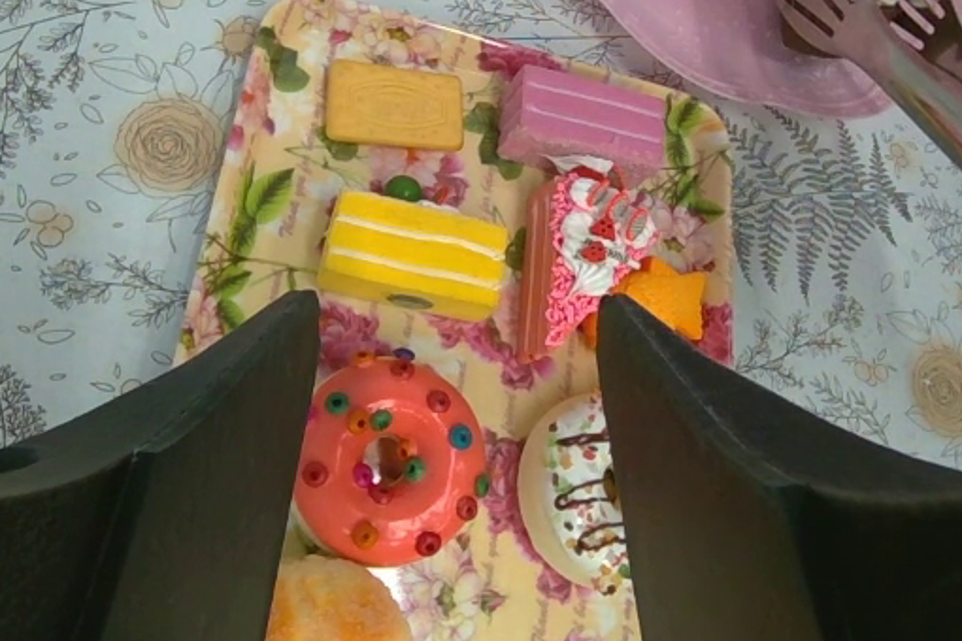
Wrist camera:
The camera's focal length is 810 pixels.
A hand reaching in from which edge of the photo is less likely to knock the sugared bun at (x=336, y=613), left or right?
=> right
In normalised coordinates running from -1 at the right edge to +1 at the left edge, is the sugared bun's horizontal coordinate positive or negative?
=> positive
